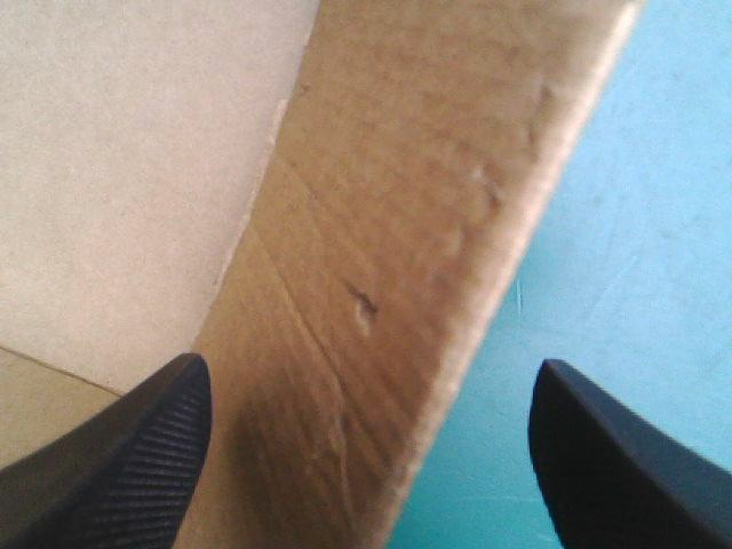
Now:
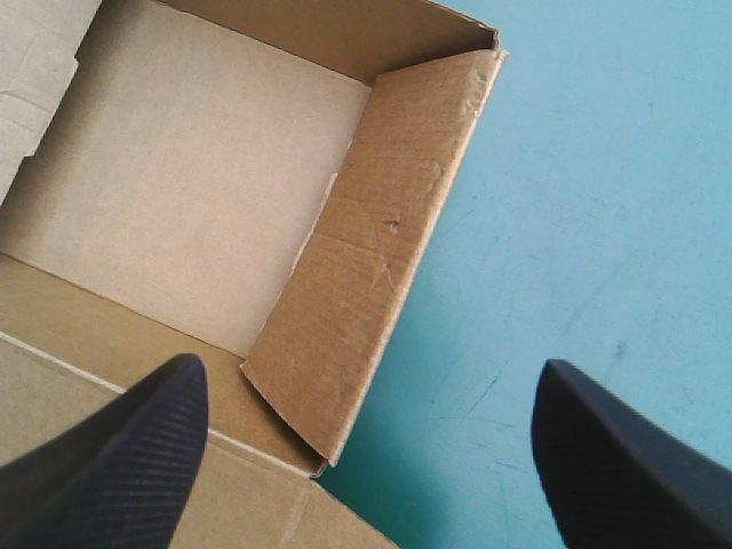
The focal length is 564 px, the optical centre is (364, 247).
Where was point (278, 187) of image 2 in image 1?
[170, 109]
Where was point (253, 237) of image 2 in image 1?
[138, 206]
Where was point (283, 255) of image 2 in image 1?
[195, 238]
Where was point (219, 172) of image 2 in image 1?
[57, 83]
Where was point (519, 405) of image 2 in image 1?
hidden
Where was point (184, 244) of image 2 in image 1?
[23, 220]
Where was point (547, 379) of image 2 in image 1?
on the gripper
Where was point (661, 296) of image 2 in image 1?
out of view
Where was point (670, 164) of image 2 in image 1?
out of view
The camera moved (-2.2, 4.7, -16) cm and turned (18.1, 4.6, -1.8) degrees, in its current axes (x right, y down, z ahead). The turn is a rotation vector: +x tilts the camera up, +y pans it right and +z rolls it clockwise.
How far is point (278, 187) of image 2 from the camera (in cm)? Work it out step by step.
Same point in image 1: (170, 109)
Lens distortion: small
Corrected for the turn = (170, 109) rotated by (-18.1, -4.6, 1.8) degrees = (126, 282)
Disparity in x = 126 − 278 = -152 px
Pixels from centre = 126 − 364 = -238 px
Depth = (focal length × move right − pixels from centre × move ahead) ÷ disparity = (564 × (-2.2) − (-238) × (-16)) ÷ (-152) = (-1240.8 − 3808) ÷ (-152) = -5048.8 ÷ (-152) = 33.2 cm
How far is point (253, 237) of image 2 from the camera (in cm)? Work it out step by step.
Same point in image 1: (138, 206)
Lens distortion: small
Corrected for the turn = (138, 206) rotated by (-18.1, -4.6, 1.8) degrees = (75, 380)
Disparity in x = 75 − 253 = -178 px
Pixels from centre = 75 − 364 = -289 px
Depth = (focal length × move right − pixels from centre × move ahead) ÷ disparity = (564 × (-2.2) − (-289) × (-16)) ÷ (-178) = (-1240.8 − 4624) ÷ (-178) = -5864.8 ÷ (-178) = 32.9 cm
